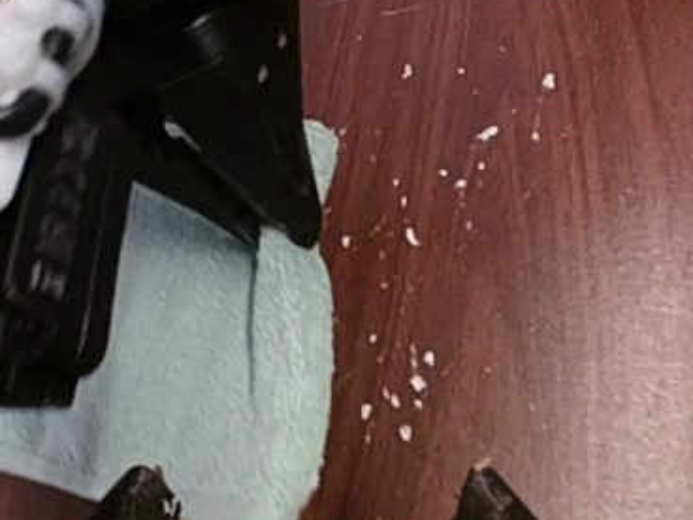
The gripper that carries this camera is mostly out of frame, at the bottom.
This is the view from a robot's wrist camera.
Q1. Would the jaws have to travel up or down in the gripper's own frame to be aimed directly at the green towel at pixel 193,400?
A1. Down

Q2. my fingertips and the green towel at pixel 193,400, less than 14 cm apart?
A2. Yes

